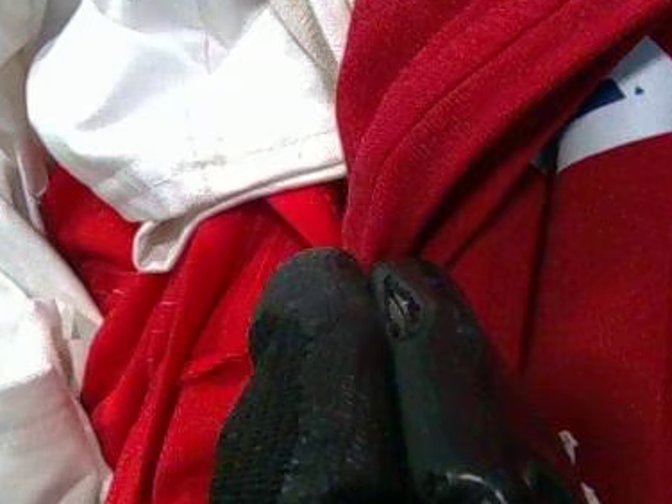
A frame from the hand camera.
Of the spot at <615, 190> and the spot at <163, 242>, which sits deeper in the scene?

The farther one is the spot at <163, 242>.

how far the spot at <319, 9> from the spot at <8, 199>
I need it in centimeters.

Looks like 14.9cm.

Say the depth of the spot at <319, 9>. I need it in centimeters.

I'd estimate 11.9cm.

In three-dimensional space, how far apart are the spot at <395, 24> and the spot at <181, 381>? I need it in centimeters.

8.4cm

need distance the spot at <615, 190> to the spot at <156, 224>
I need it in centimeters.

Around 9.6cm, point to point.

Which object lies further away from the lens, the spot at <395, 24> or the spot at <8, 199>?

It's the spot at <8, 199>.

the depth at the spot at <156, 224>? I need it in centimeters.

I'd say 15.7cm.

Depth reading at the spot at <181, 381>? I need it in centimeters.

Roughly 14.7cm from the viewpoint.

